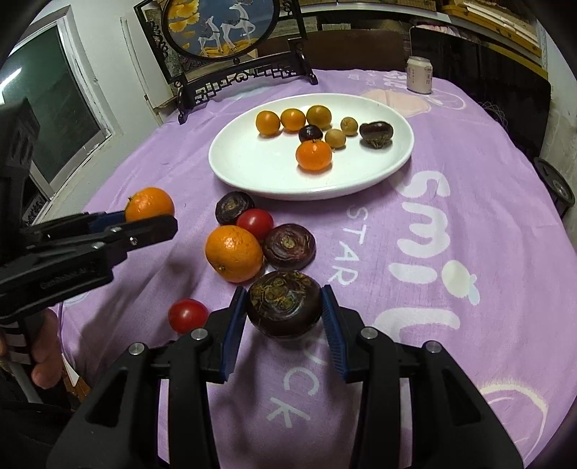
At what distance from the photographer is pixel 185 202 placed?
0.848ft

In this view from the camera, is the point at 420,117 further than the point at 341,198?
Yes

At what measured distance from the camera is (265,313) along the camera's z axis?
0.339 feet

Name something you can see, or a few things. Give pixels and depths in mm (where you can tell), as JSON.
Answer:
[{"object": "dark water chestnut", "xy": [283, 308]}, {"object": "white plate", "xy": [252, 169], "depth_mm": 258}]

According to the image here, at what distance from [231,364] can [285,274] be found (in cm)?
5.8

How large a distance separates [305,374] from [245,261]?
0.09 metres

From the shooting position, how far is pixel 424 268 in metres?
0.15

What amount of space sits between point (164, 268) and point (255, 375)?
139 mm

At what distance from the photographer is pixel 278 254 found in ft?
0.54

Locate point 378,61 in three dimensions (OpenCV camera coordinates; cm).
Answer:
(48.5, -90.9, 81.2)

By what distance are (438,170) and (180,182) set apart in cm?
33.9

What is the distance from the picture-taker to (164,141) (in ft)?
1.45

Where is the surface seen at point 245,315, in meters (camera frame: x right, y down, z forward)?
(-0.021, 0.041, 0.107)

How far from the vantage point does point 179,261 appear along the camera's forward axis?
202 millimetres

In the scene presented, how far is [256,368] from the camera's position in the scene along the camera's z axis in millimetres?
131

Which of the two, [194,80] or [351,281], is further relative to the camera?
[194,80]

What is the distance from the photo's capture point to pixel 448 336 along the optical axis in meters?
0.11
